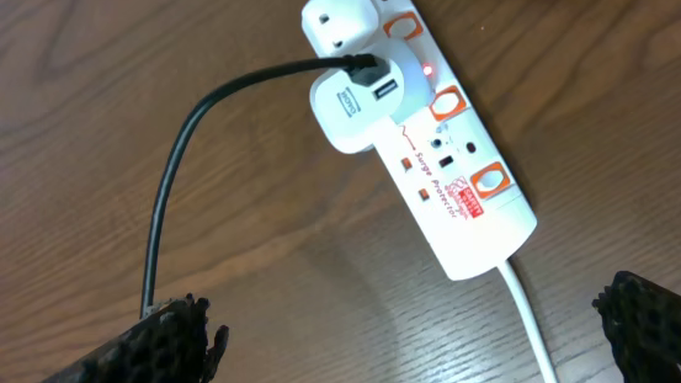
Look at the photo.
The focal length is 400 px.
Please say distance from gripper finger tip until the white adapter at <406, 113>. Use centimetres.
around 14.4 centimeters
